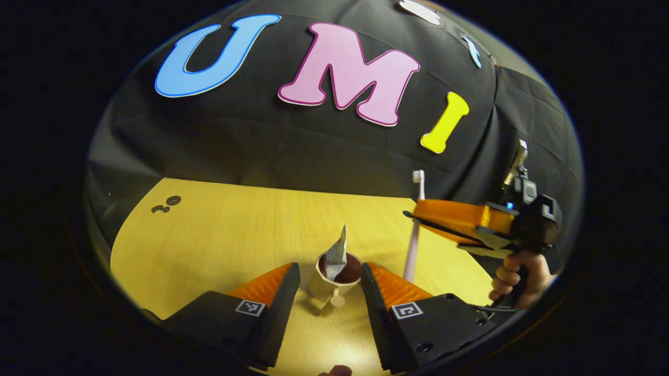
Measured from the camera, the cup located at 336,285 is 183 millimetres away.
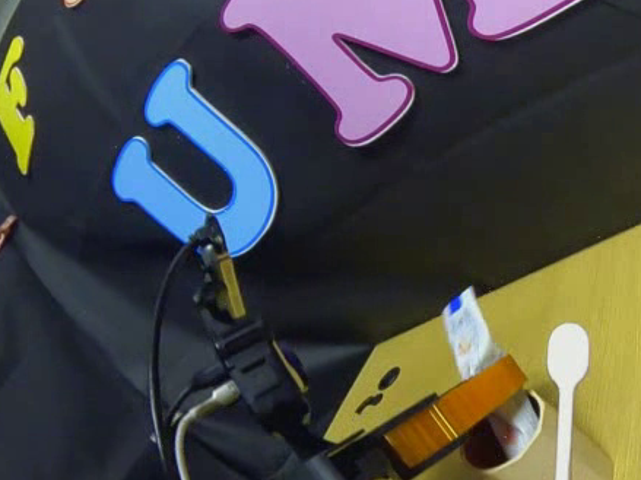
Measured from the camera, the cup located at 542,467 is 241 millimetres away.
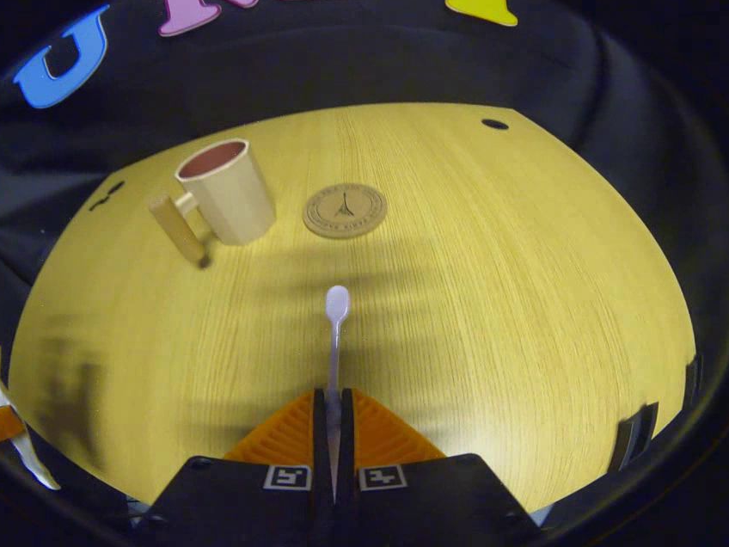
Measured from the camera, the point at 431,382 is 176 millimetres away.
